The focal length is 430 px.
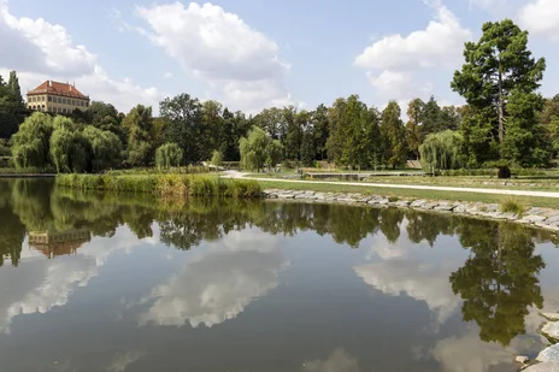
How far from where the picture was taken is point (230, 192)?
1124 inches

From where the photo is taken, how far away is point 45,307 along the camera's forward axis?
720 centimetres

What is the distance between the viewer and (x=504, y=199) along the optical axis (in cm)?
1949

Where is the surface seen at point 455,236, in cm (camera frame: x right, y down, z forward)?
(581, 167, 1455)

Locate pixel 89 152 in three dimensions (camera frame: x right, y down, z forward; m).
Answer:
(-19.85, -3.53, 44.26)

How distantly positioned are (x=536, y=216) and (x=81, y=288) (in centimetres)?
1629

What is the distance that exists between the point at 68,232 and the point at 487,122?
28.0 meters

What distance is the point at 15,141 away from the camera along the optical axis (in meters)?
45.4

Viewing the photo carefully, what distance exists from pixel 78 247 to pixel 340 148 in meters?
52.7

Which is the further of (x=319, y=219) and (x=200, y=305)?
(x=319, y=219)

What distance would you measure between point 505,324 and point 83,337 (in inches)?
248

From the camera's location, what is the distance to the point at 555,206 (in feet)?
57.3

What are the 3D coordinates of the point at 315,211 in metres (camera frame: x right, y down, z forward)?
(1.76, 1.26, 21.73)

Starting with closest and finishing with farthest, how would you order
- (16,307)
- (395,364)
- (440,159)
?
1. (395,364)
2. (16,307)
3. (440,159)

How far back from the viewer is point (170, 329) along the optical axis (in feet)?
20.8

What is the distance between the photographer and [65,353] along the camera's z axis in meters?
5.48

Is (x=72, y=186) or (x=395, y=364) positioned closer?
(x=395, y=364)

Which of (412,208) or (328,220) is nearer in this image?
(328,220)

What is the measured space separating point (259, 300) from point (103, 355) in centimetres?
300

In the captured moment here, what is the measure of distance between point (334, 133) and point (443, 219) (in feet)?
166

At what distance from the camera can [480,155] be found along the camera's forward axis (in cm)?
3105

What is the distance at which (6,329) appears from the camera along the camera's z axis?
6245mm

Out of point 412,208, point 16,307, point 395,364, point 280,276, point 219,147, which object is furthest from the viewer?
point 219,147
